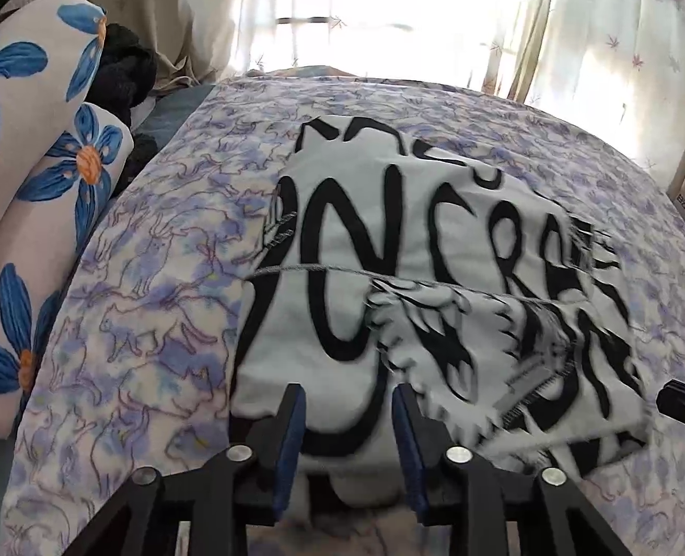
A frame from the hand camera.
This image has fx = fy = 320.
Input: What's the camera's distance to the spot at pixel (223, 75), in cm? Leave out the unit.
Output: 70.6
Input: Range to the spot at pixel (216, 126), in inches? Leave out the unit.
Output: 22.6
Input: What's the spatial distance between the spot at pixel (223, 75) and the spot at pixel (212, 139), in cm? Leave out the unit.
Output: 34.4
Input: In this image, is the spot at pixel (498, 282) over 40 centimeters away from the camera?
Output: No.
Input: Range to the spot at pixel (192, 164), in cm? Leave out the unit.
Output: 48.7
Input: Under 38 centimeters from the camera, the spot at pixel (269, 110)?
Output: No.
